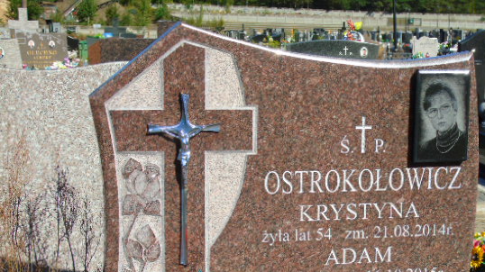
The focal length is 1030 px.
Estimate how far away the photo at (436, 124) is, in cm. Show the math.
Edges: (442, 71), (438, 166)
Real size ≈ 28.8 cm
Apparent size = sqrt((442 - 438)^2 + (166 - 71)^2) = 95 px
Depth = focal length * real size / apparent size = 1030 * 28.8 / 95 = 312.3 cm
